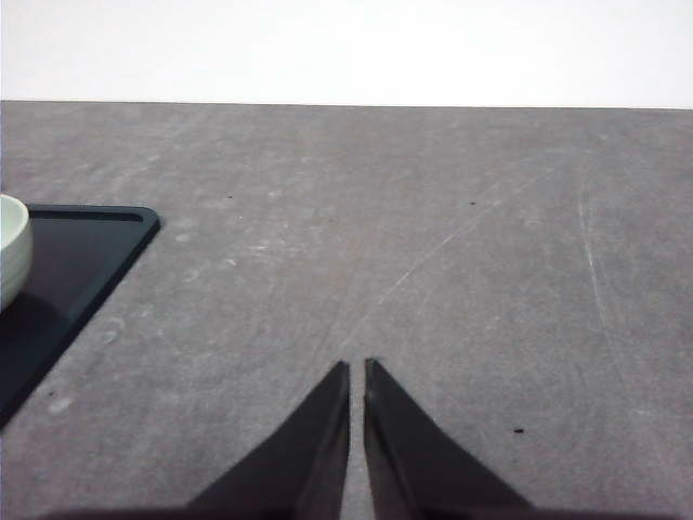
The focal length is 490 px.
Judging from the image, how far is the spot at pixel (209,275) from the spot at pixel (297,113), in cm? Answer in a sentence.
The real-world distance between the spot at pixel (209,275) and the spot at pixel (297,113) is approximately 37.7 cm.
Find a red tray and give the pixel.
I can't tell, because I don't see any red tray.
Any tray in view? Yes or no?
Yes.
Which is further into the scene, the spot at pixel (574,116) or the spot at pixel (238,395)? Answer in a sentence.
Given the spot at pixel (574,116) and the spot at pixel (238,395), the farther one from the lens is the spot at pixel (574,116).
